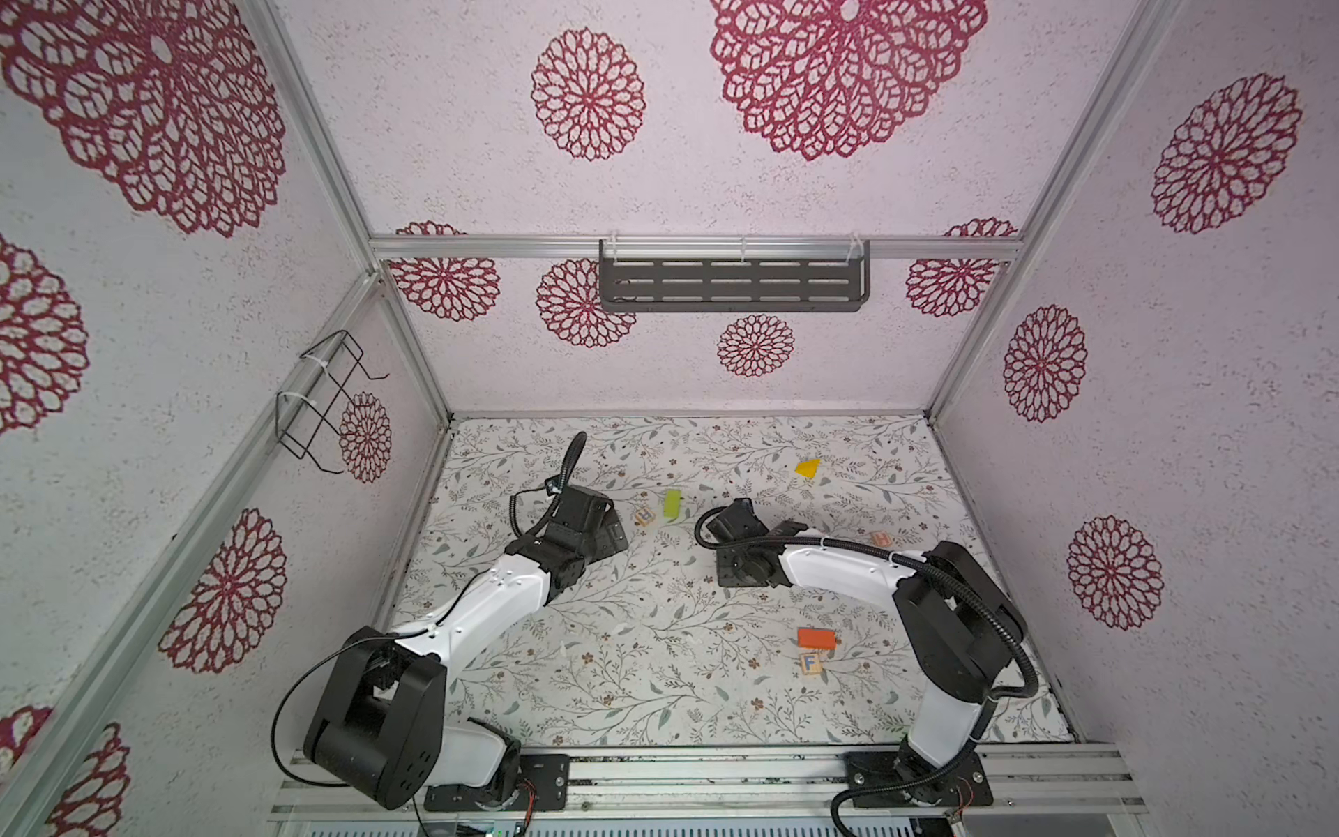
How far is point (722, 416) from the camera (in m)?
1.254
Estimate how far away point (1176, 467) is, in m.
0.696
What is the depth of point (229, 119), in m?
0.665
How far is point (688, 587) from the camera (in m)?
0.960
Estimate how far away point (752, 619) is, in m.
0.917
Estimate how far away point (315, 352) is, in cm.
80.9
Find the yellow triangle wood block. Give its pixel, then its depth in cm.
(810, 469), 112.1 cm
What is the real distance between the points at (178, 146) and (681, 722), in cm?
98.6
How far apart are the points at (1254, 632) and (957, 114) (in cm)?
80.1
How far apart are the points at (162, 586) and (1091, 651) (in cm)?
126.1
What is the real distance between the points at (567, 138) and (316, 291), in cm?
47.1
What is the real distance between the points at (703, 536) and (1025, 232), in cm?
80.0
